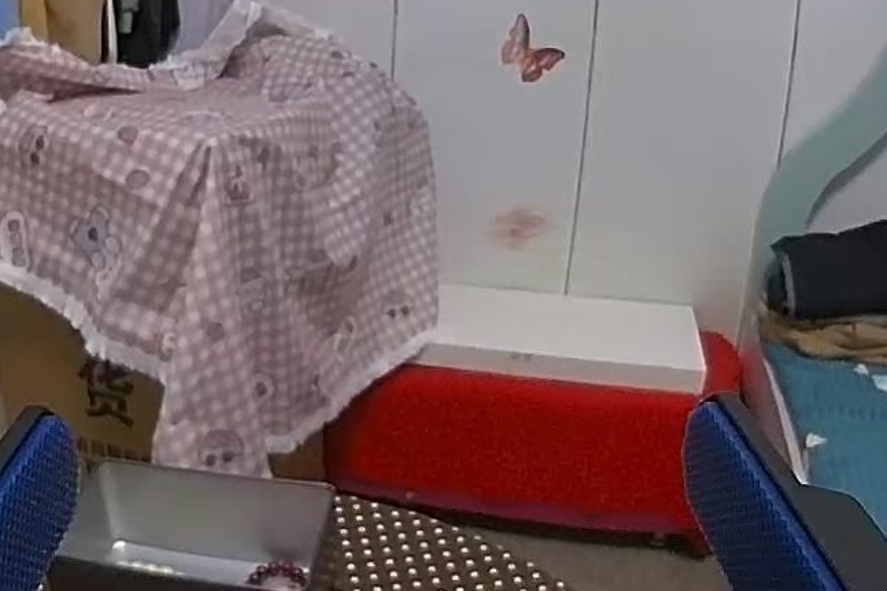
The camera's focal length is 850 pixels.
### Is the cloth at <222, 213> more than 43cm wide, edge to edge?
yes

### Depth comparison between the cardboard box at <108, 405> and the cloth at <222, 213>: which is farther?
the cardboard box

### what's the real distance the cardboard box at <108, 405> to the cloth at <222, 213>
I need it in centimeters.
40.5cm

